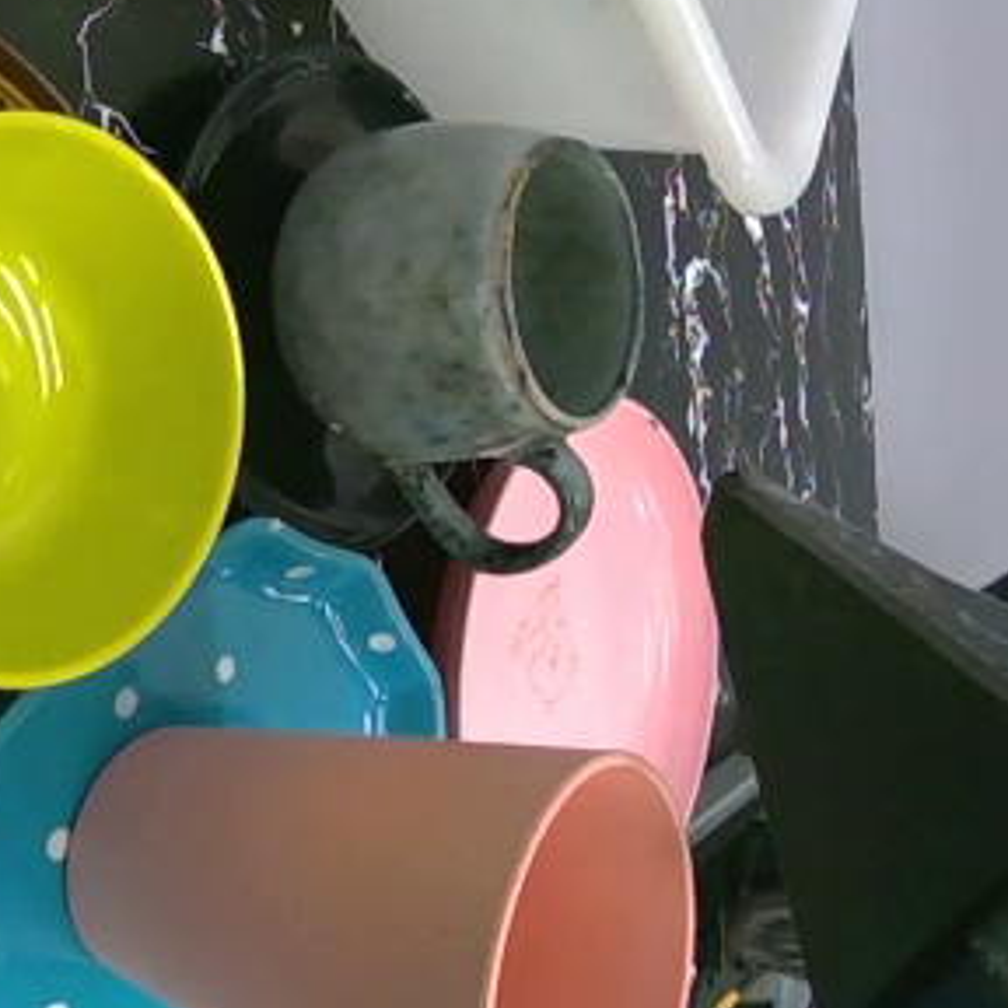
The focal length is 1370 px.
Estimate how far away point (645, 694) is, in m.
0.563
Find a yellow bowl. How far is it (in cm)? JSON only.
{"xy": [12, 316], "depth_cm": 31.2}
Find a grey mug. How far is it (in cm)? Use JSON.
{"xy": [456, 264], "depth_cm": 34.0}
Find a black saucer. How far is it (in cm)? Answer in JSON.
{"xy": [302, 106], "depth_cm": 39.3}
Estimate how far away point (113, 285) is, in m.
0.311
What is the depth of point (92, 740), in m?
0.334
